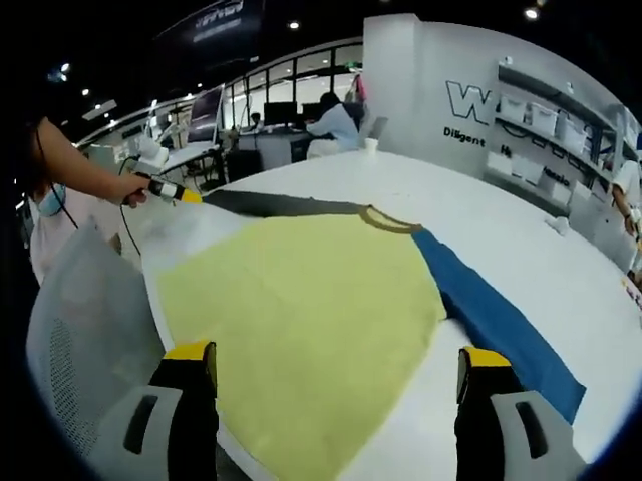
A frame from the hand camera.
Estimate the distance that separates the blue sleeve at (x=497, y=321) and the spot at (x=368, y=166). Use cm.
71.8 cm
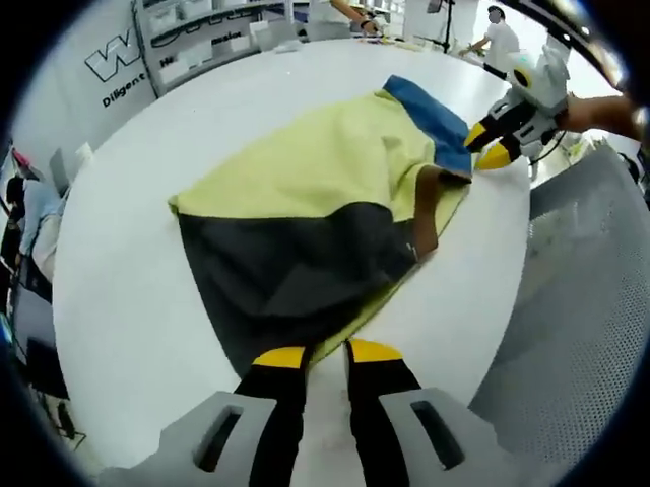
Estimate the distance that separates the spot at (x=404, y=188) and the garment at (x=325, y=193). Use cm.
7.0 cm
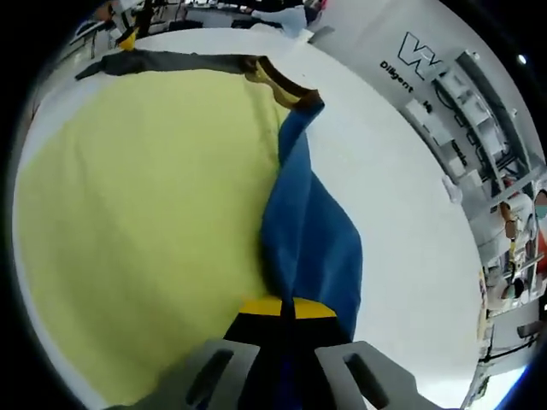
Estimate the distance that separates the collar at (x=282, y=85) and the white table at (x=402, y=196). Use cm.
26.2 cm
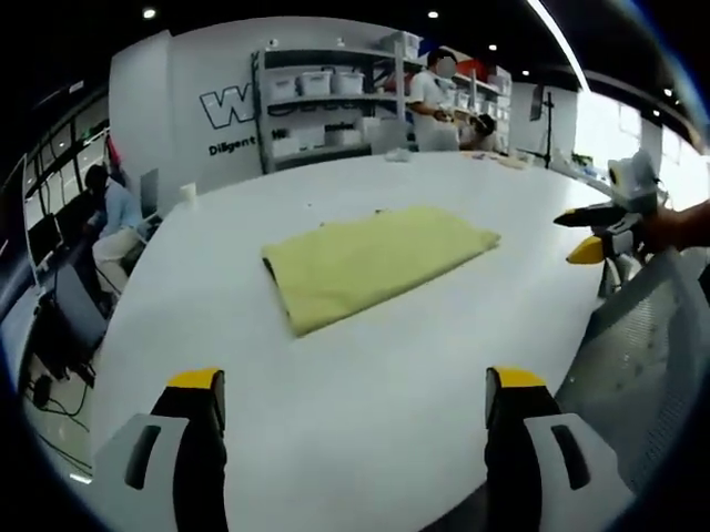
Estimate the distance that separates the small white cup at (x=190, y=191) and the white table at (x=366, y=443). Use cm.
96.4 cm
